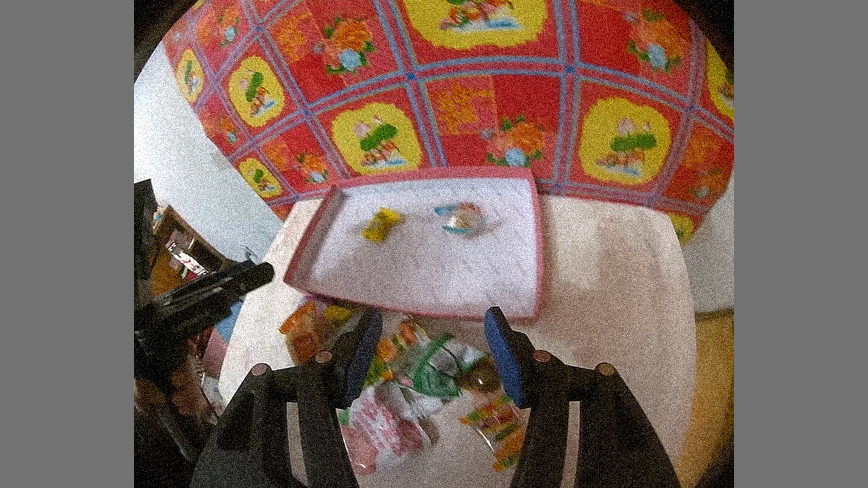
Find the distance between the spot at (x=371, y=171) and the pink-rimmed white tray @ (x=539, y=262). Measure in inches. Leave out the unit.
9.6
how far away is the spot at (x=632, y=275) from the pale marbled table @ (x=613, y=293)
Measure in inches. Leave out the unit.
1.3
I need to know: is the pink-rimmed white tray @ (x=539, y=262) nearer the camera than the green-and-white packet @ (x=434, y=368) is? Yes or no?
no
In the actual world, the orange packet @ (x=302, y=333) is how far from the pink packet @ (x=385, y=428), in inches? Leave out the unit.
4.6
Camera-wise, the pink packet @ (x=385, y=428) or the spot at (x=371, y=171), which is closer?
pink packet @ (x=385, y=428)
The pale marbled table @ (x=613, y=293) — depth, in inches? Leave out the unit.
6.6
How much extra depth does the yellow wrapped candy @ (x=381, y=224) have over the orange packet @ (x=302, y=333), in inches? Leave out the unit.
3.1
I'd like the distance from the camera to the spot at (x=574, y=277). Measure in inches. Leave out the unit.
7.5
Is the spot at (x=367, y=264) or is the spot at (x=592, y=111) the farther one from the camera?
spot at (x=367, y=264)
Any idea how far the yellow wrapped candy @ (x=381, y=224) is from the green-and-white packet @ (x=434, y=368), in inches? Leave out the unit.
6.9
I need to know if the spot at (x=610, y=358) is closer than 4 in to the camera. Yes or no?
no
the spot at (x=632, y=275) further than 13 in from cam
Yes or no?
no
